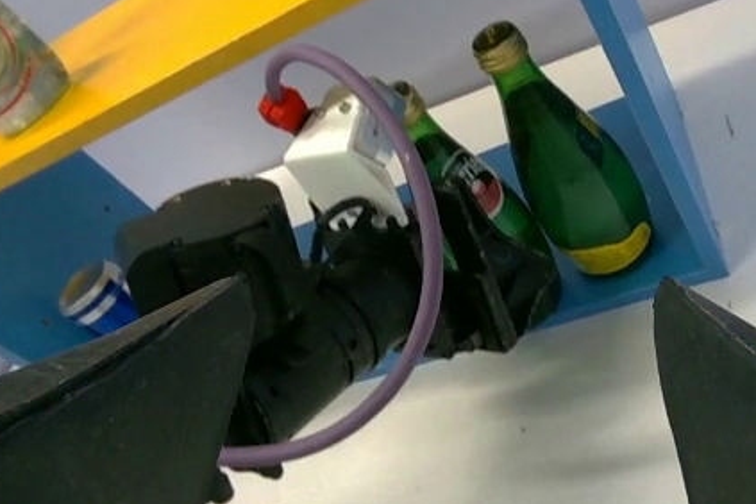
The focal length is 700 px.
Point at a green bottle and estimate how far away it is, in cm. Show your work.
Position in the image: (585, 192)
Edge pixels: (517, 167), (598, 126)
Size in pixels = sqrt((598 - 517)**2 + (167 - 126)**2) = 91 px
Physical size ~ 5.4 cm
Distance from the camera = focal length * physical size / size in pixels = 700 * 5.4 / 91 = 41.5 cm
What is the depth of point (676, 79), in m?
0.590
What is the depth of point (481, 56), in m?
0.375
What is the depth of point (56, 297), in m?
0.571
